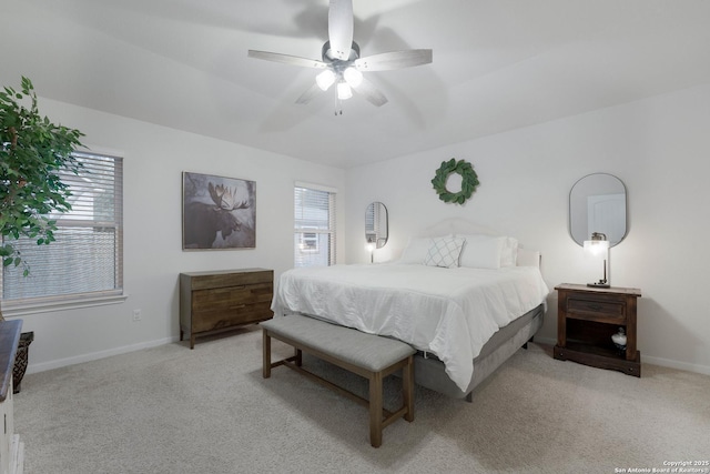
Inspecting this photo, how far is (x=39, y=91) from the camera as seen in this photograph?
258cm

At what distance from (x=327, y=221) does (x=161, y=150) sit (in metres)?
2.66

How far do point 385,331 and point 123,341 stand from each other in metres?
2.82

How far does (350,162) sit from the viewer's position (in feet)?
16.7

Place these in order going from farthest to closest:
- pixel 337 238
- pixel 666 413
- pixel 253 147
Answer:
1. pixel 337 238
2. pixel 253 147
3. pixel 666 413

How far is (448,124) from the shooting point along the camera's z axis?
3.57 metres

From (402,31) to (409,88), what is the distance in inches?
30.3

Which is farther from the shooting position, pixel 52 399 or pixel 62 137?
pixel 52 399

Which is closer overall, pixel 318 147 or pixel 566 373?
pixel 566 373

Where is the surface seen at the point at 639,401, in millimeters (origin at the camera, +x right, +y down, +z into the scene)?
(2004, 1157, 2123)

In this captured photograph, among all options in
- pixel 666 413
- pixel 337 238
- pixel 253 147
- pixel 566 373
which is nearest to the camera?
pixel 666 413

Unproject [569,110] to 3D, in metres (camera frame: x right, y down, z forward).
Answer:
(2.22, -1.31, 3.11)

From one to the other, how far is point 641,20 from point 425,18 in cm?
142

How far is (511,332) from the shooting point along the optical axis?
8.22ft

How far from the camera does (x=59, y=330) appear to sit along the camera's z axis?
2.74 meters

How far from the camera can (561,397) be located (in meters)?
2.18

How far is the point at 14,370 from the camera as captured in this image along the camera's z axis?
221 cm

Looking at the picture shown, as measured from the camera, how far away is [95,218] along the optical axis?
296 cm

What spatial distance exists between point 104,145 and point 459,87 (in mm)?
3499

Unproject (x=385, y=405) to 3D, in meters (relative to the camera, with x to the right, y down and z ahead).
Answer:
(0.21, 1.18, 2.11)

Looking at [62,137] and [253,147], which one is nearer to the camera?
[62,137]

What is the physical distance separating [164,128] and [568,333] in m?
4.92

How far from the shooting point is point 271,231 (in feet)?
14.4
